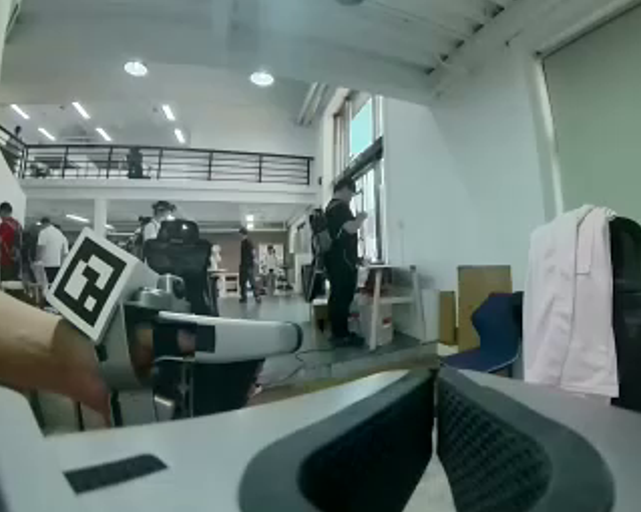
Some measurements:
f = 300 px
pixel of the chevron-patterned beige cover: not in view
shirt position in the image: (571, 304)
